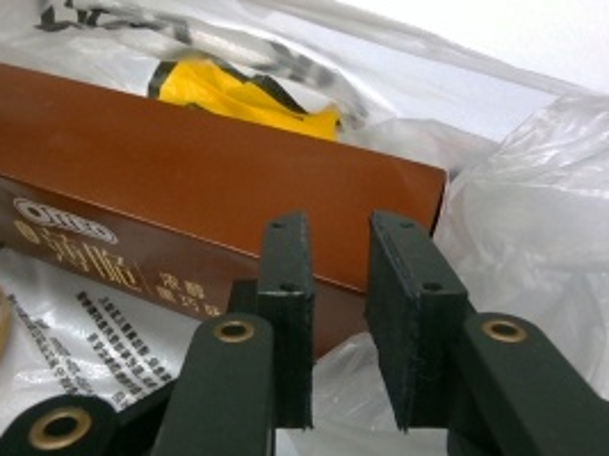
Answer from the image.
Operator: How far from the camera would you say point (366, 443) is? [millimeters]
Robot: 129
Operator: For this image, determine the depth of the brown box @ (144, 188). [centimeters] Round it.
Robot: 13
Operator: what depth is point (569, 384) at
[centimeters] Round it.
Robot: 6
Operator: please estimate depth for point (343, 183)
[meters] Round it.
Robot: 0.13
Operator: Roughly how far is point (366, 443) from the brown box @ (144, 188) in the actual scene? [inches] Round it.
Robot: 3
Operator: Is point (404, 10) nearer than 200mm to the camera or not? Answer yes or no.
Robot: No
